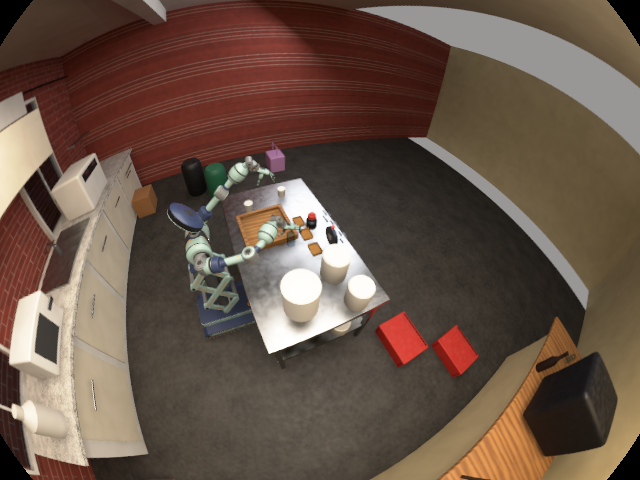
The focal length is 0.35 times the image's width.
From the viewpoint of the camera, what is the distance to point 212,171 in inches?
123.44

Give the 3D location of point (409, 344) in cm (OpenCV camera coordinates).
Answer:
(91.4, 106.8, 201.1)

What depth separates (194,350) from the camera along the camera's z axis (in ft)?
6.332

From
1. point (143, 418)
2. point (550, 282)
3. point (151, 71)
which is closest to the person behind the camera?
point (143, 418)

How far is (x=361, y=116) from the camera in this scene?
5245 mm

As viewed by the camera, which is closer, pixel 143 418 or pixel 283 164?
pixel 143 418

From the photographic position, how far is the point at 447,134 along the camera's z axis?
598.6cm

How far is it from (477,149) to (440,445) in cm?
705.1

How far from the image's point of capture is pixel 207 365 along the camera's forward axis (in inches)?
72.84

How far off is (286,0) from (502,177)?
6.790 meters

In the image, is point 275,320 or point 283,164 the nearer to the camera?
point 275,320

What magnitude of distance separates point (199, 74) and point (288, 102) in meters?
1.999

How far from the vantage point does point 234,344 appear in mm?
2053

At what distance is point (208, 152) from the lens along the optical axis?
4.195 meters

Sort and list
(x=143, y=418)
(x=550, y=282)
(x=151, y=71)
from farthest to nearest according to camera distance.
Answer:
1. (x=550, y=282)
2. (x=151, y=71)
3. (x=143, y=418)

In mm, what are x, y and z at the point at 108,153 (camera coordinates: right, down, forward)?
(-4298, -1758, 2895)

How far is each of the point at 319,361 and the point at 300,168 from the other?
359.5 centimetres

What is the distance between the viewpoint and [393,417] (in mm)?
1635

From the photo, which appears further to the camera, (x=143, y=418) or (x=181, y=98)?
(x=181, y=98)

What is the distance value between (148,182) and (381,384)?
18.178ft

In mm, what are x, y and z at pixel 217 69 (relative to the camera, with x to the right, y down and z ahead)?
(-1906, -3170, 3044)

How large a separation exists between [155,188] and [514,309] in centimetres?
692.6

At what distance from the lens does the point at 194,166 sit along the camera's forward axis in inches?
126.51
